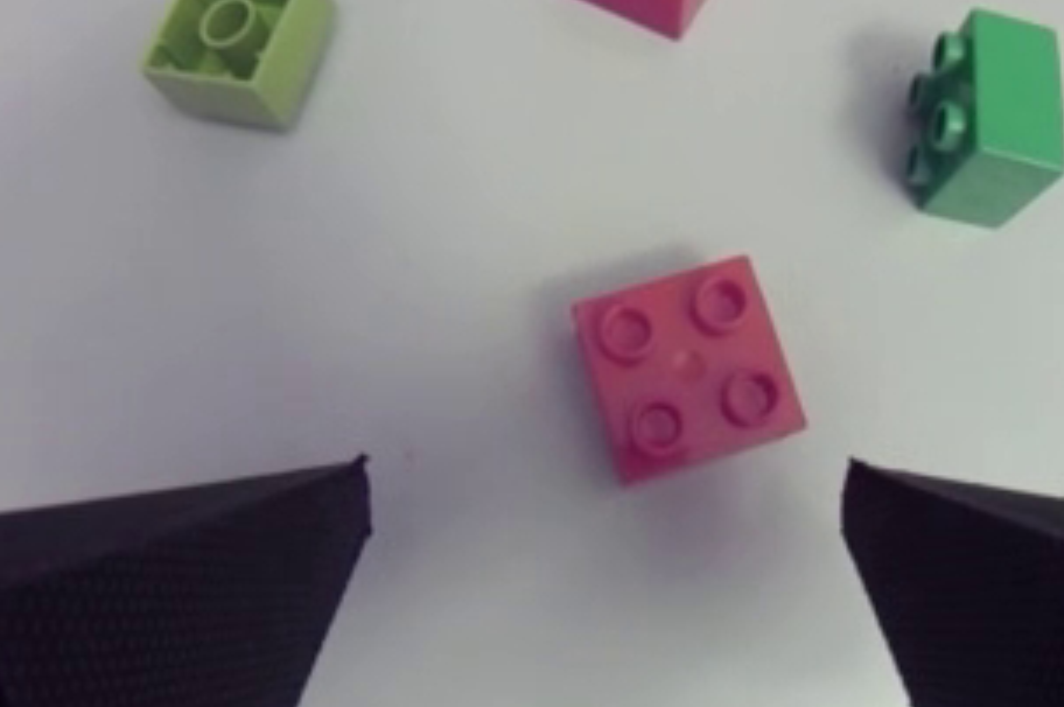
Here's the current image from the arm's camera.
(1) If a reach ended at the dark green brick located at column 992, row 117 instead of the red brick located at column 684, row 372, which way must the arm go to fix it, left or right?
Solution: left
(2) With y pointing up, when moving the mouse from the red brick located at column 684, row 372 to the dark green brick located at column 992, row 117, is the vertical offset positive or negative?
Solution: positive
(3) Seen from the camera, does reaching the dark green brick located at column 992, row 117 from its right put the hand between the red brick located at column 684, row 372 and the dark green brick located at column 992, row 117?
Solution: no
